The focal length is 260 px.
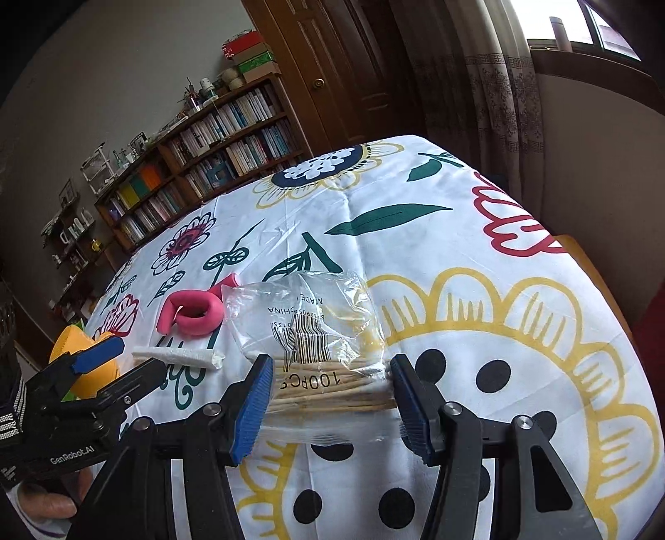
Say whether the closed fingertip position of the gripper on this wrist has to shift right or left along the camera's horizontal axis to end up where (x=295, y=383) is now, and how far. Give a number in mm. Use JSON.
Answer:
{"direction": "left", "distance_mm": 19}

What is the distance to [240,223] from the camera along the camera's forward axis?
323mm

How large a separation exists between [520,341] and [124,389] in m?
0.220

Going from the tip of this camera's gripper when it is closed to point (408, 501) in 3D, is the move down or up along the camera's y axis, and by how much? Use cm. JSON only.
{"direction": "down", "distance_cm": 5.4}

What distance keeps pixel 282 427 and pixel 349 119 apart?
5.625ft

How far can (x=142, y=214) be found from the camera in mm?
1438

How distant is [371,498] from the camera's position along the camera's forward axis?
86mm

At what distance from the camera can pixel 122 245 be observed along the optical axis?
147.8 cm

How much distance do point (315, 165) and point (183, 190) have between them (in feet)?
4.724

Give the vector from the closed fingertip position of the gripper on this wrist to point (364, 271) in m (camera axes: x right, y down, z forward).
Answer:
(0.020, -0.052, 0.053)

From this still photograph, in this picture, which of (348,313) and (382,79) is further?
(382,79)

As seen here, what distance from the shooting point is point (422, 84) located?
1.041m

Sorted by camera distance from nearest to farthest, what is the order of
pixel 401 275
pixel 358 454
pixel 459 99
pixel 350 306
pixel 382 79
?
pixel 358 454
pixel 350 306
pixel 401 275
pixel 459 99
pixel 382 79

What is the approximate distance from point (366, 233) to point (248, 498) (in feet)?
0.684

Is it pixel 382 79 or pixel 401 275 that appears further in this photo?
pixel 382 79

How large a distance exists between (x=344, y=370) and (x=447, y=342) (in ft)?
0.190

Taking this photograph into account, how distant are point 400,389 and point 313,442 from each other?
5.2 cm

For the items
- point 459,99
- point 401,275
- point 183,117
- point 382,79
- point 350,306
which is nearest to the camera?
point 350,306

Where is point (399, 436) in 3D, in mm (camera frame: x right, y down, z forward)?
(30, 67, 102)

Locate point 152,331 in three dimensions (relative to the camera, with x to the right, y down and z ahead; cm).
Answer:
(-20.3, 4.3, 23.2)

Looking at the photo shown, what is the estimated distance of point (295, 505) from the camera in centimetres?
9.1

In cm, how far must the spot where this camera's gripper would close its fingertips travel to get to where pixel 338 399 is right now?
2.5

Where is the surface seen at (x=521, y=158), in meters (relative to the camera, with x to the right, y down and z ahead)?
(0.804, -0.577, 0.765)

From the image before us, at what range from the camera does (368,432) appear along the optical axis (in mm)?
107

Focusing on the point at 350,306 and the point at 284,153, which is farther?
the point at 284,153

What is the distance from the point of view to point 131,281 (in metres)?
0.379

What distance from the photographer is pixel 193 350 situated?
169 mm
